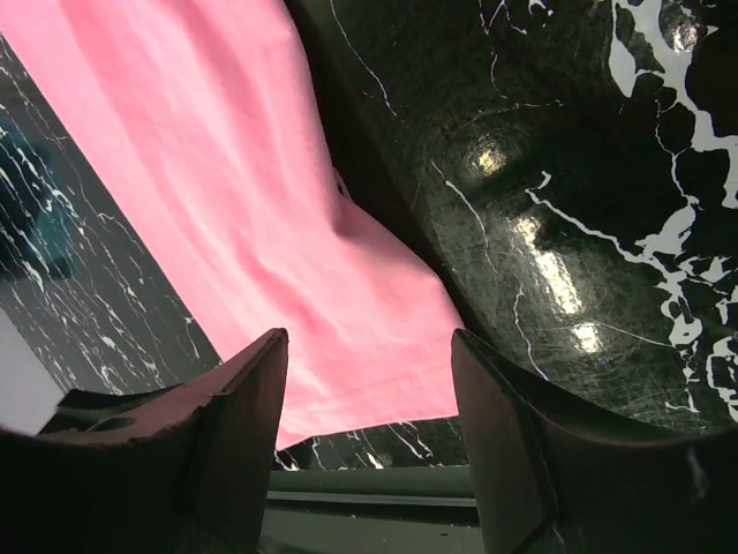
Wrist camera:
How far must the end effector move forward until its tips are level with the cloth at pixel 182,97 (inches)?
The cloth at pixel 182,97 is 5.3 in ahead.
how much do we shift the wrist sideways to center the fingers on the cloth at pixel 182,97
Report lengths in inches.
Roughly 3.7 in to the left for the cloth at pixel 182,97.
